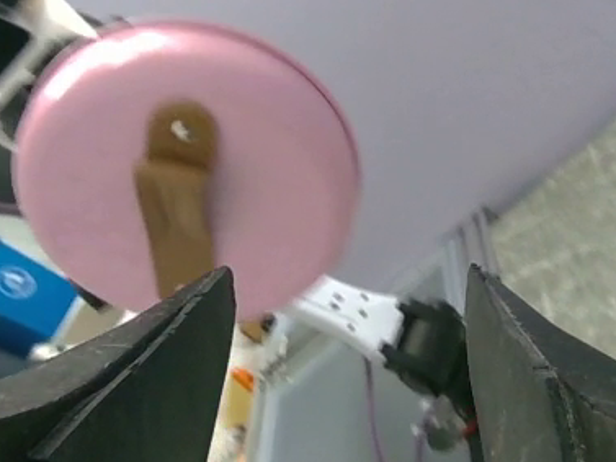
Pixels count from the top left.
which one closer to camera, pixel column 254, row 31 or pixel column 8, row 399? Pixel column 8, row 399 is closer.
Find the distance between pixel column 358, row 366 and the camera. A rough figure will do. Close to 99 cm.
Distance to pixel column 12, row 309 exceeds distance to pixel column 239, row 245 by how much? A rough figure will do. Estimated 273 cm.
Say whether pixel column 536, row 7 is located less than 100 cm from the camera that shot this. Answer yes or no. Yes.
How far is pixel column 435, row 315 from where the picture was taken? A rough figure will do. Estimated at 65 cm.
